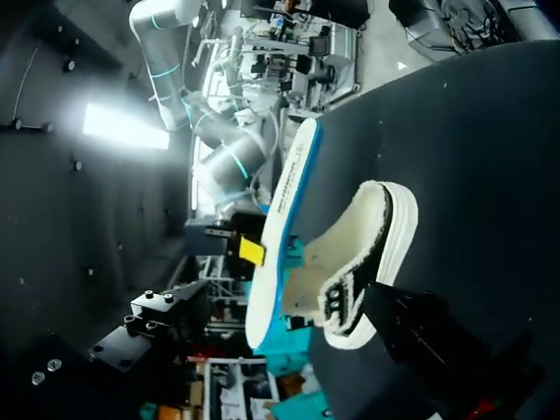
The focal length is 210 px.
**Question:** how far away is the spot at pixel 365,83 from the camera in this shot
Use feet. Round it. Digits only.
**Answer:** 5

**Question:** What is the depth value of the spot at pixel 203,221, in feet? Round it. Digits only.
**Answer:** 6

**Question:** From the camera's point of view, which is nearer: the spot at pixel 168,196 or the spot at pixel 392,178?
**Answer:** spot at pixel 392,178

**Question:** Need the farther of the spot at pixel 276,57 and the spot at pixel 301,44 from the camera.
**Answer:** spot at pixel 276,57

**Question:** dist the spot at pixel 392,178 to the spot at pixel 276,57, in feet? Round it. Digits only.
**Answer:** 13

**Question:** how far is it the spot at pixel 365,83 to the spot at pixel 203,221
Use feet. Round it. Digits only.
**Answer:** 7

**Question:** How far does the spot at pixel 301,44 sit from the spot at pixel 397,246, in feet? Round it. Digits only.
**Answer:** 7

